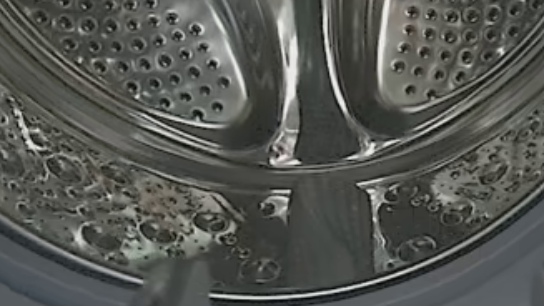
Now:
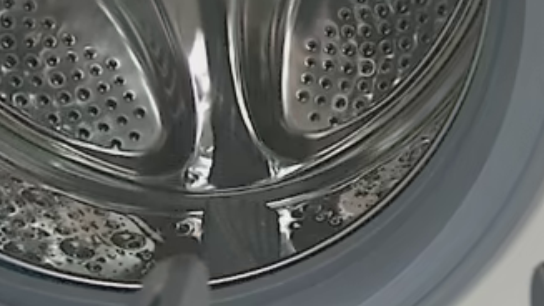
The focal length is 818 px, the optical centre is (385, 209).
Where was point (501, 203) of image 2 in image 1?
out of view
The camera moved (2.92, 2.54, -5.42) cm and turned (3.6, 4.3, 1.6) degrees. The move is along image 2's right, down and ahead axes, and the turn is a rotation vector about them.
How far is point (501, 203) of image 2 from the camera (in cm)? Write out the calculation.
Match in image 1: out of view, so can't triangulate
Estimated depth: about 32.1 cm
